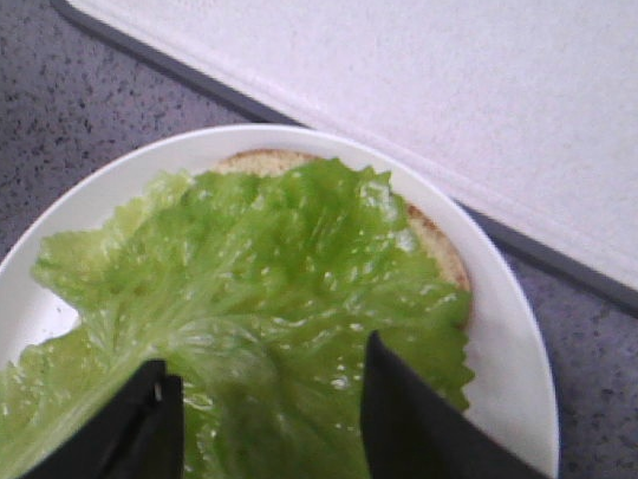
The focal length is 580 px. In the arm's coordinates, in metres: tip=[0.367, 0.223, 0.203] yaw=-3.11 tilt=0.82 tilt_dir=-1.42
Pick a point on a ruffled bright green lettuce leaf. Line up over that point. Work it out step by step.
Ruffled bright green lettuce leaf: pixel (254, 282)
Where the gripper would land: (292, 426)
Error right in the image ~ -0.009 m
Error up in the image ~ 0.040 m
Image right, in the arm's axes = (cos(yaw), sin(yaw)) = (cos(-3.11), sin(-3.11)) = (-1.000, -0.032)
Image up, in the arm's axes = (-sin(yaw), cos(yaw)) = (0.032, -1.000)
Move = error right * image right + error up * image up = -0.009 * (-1.000, -0.032) + 0.040 * (0.032, -1.000) = (0.010, -0.040) m
New position = tip + move = (0.367, 0.223) + (0.010, -0.040) = (0.377, 0.183) m
Distance to move = sqrt(0.010**2 + (-0.040)**2) = 0.041 m
Lined up before the move (within 0.02 m)? 0.041 >= 0.02, so no
